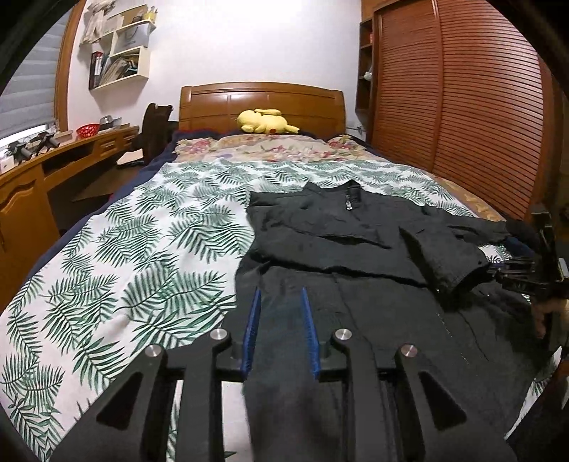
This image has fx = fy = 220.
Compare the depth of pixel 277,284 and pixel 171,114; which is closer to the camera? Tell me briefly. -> It's pixel 277,284.
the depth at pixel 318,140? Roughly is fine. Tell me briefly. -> Pixel 318,140 sits about 154 cm away.
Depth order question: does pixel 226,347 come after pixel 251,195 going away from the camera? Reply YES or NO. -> NO
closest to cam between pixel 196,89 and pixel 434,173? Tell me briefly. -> Pixel 434,173 is closest.
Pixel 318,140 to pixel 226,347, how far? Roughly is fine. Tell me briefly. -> I get 169 cm.
